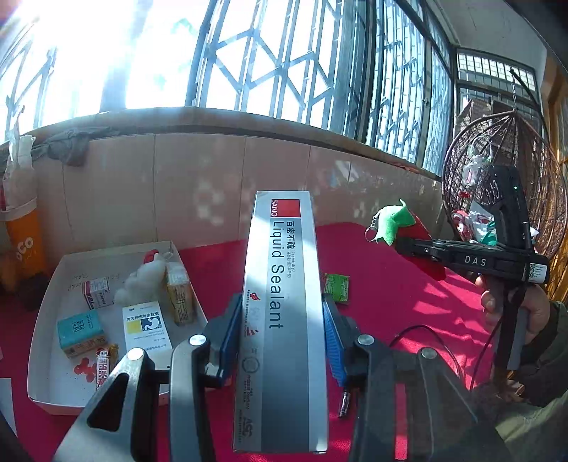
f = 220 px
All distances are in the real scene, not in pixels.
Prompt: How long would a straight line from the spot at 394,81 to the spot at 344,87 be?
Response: about 65.4 cm

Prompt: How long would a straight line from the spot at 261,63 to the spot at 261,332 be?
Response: about 81.6 cm

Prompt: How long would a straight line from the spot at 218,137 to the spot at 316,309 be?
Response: about 42.1 cm

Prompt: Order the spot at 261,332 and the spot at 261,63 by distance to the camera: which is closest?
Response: the spot at 261,332

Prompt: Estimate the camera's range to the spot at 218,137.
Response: about 40.9 cm

